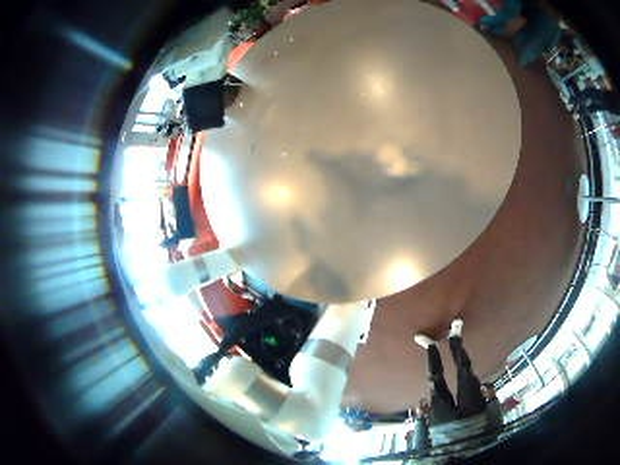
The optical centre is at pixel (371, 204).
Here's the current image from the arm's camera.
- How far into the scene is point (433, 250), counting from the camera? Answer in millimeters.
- 195 millimeters
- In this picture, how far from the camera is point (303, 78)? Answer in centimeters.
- 20.5 centimeters
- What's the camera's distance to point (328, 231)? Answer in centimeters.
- 21.8 centimeters
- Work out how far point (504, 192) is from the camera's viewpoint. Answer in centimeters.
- 17.1 centimeters
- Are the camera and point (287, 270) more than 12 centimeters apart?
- Yes
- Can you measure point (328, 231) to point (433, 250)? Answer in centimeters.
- 15.9 centimeters
